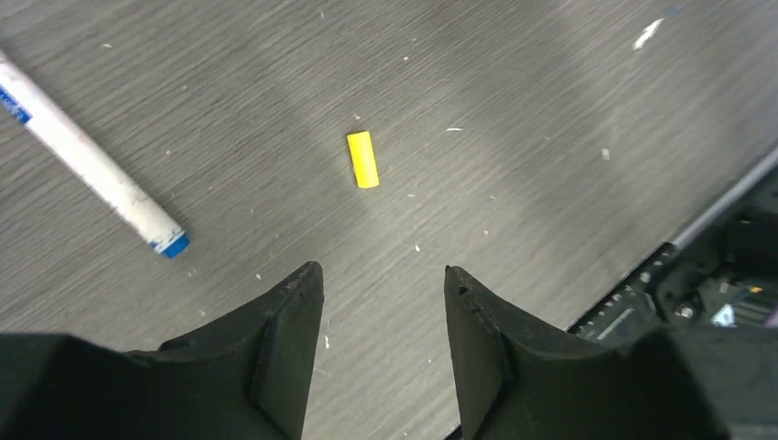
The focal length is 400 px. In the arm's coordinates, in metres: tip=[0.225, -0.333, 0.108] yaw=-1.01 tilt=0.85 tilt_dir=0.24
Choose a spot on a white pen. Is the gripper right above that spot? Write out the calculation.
White pen: at (27, 104)
Spot straight below the gripper: (334, 242)
Gap right in the picture ≈ -0.133 m
Gap up in the picture ≈ 0.065 m
Picture right, in the arm's axes = (cos(yaw), sin(yaw)) = (cos(-1.01), sin(-1.01)) = (0.532, -0.847)
Picture up, in the arm's axes = (-sin(yaw), cos(yaw)) = (0.847, 0.532)
Move = gap right * picture right + gap up * picture up = -0.133 * (0.532, -0.847) + 0.065 * (0.847, 0.532) = (-0.016, 0.147) m
New position = tip + move = (0.225, -0.333) + (-0.016, 0.147) = (0.209, -0.186) m
Length of the move = sqrt((-0.016)^2 + 0.147^2) = 0.148 m
Lined up (within 0.02 m)? 0.148 >= 0.02, so no
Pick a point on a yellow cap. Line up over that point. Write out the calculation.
Yellow cap: at (361, 144)
Spot straight below the gripper: (334, 242)
Gap right in the picture ≈ 0.012 m
Gap up in the picture ≈ 0.055 m
Picture right, in the arm's axes = (cos(yaw), sin(yaw)) = (cos(-1.01), sin(-1.01)) = (0.532, -0.847)
Picture up, in the arm's axes = (-sin(yaw), cos(yaw)) = (0.847, 0.532)
Move = gap right * picture right + gap up * picture up = 0.012 * (0.532, -0.847) + 0.055 * (0.847, 0.532) = (0.053, 0.019) m
New position = tip + move = (0.225, -0.333) + (0.053, 0.019) = (0.278, -0.314) m
Length of the move = sqrt(0.053^2 + 0.019^2) = 0.056 m
Lined up to begin with (within 0.02 m)? 0.056 >= 0.02, so no
